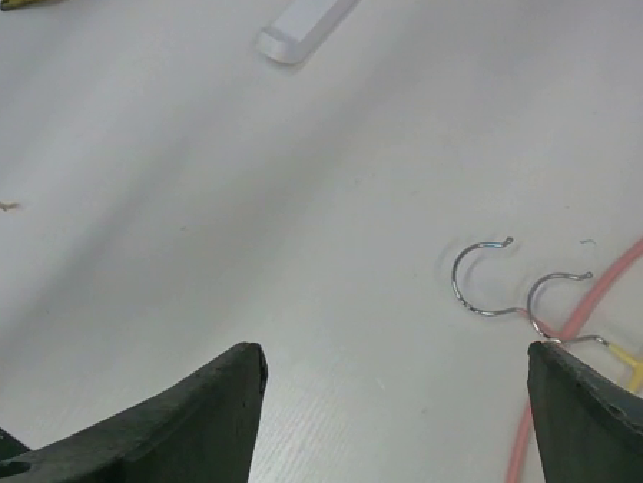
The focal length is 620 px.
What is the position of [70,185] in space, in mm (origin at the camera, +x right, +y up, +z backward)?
(-184, 40, -491)

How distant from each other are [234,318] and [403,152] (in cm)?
16.9

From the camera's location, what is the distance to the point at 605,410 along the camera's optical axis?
9.2cm

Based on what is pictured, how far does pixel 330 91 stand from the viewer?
0.49 meters

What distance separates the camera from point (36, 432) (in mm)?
422

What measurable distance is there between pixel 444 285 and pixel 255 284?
13.0 centimetres

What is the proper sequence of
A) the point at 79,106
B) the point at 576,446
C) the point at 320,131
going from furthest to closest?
1. the point at 79,106
2. the point at 320,131
3. the point at 576,446

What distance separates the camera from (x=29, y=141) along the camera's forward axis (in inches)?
20.22

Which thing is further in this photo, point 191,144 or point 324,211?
point 191,144

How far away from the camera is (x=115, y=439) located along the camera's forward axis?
0.09 m

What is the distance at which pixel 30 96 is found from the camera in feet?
1.74

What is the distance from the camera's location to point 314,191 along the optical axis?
1.492 ft

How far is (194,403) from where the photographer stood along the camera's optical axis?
0.10m

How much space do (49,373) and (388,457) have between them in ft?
0.78

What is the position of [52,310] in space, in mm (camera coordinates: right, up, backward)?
(-186, -49, -454)

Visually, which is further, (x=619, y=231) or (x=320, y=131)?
(x=320, y=131)

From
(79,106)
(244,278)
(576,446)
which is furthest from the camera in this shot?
(79,106)

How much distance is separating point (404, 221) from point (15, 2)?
0.38m

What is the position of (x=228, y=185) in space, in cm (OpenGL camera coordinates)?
(-6.6, 4.0, -46.9)

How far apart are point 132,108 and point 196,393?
438 mm

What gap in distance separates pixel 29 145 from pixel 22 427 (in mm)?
216

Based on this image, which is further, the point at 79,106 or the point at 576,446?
the point at 79,106

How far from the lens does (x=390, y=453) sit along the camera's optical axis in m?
0.38
